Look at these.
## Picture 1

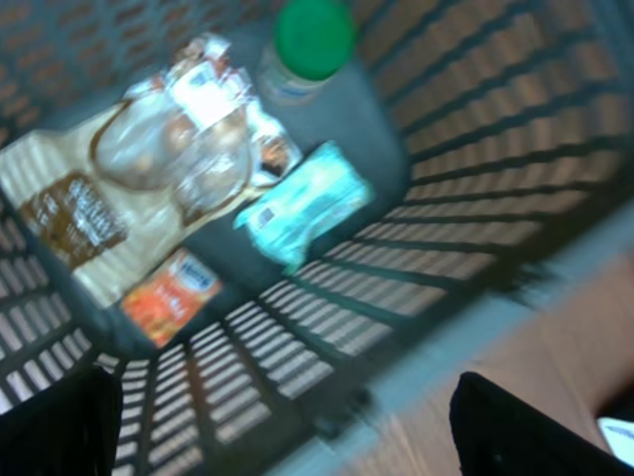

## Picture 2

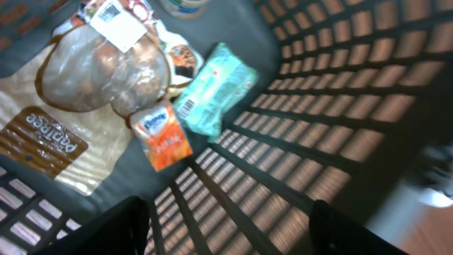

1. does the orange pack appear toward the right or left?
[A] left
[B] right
A
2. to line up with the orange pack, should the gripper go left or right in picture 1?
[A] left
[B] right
A
